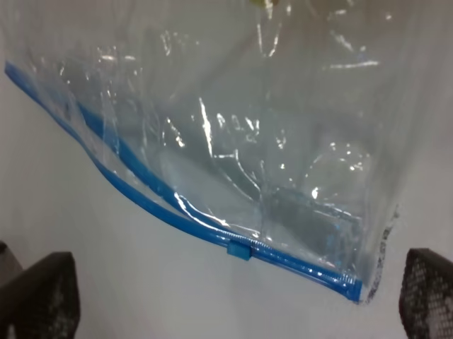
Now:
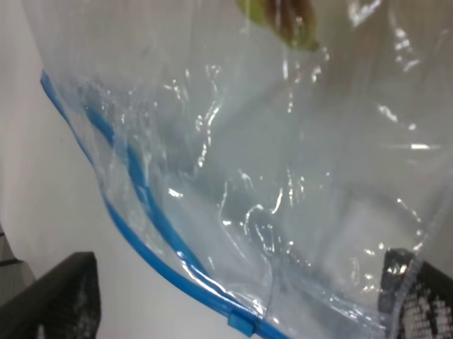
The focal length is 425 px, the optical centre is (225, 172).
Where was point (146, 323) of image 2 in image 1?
[134, 276]
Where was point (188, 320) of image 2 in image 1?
[175, 265]
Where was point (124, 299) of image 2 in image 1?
[110, 258]
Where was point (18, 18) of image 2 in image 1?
out of view
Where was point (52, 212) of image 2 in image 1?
[26, 189]
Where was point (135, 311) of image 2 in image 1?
[123, 268]
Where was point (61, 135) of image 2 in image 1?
[28, 112]
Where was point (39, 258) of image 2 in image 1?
[16, 236]
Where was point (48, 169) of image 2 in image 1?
[17, 147]
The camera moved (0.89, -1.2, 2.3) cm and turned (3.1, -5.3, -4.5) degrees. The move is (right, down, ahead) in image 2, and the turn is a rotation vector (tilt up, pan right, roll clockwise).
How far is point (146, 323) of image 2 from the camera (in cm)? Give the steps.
In image 1: (134, 276)
Lens distortion: small
Corrected for the turn = (134, 276) rotated by (-3.1, 5.3, 4.5) degrees = (165, 293)
Shift in y = 293 - 323 = -30 px
Pixels from centre = 293 - 172 = 121 px
Depth = (focal length * move down - pixels from centre * move ahead) / shift = (425 * (-1.2) - 121 * 2.3) / (-30) = (-510 - 278.3) / (-30) = -788.3 / (-30) = 26.3 cm
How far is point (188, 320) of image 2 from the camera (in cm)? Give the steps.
In image 1: (175, 265)
Lens distortion: small
Corrected for the turn = (175, 265) rotated by (-3.1, 5.3, 4.5) degrees = (206, 286)
Shift in y = 286 - 320 = -34 px
Pixels from centre = 286 - 172 = 114 px
Depth = (focal length * move down - pixels from centre * move ahead) / shift = (425 * (-1.2) - 114 * 2.3) / (-34) = (-510 - 262.2) / (-34) = -772.2 / (-34) = 22.7 cm
